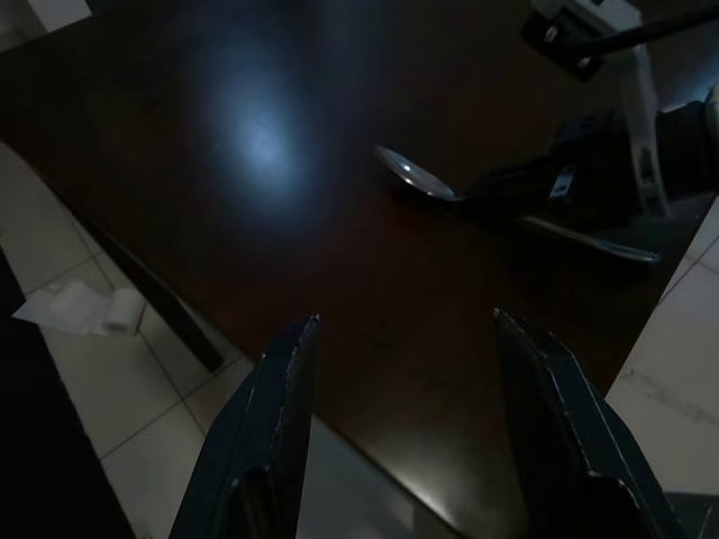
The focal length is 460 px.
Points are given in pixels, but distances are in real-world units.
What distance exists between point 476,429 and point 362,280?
0.121m

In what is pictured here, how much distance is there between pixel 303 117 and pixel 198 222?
0.137 meters

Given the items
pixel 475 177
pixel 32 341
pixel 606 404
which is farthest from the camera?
pixel 32 341

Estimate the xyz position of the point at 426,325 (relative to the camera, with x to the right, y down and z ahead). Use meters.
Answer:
(0.036, 0.035, 0.300)

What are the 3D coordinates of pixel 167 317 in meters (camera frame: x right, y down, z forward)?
(-0.332, 0.075, 0.758)

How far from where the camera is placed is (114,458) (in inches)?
32.02

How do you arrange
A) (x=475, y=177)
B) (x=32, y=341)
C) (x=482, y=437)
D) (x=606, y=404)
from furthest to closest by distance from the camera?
(x=32, y=341)
(x=475, y=177)
(x=482, y=437)
(x=606, y=404)

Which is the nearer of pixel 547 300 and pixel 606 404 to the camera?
pixel 606 404

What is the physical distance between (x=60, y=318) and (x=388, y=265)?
95.6 centimetres

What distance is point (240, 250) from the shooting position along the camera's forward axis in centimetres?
34.0

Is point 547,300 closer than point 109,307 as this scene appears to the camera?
Yes

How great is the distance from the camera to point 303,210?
1.173ft

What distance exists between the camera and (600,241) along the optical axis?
0.320 metres

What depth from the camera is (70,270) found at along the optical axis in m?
1.066

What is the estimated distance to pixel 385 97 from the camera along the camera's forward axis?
42.8cm

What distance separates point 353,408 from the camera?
0.895 feet

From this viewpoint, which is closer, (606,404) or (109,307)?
(606,404)

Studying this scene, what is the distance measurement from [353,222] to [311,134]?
107 millimetres

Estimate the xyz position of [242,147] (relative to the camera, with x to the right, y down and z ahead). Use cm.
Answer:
(-11.0, -10.6, 39.8)

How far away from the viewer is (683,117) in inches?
9.64

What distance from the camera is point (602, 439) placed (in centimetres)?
7.0

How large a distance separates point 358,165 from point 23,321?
98.6 centimetres

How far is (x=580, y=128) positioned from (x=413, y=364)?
170mm
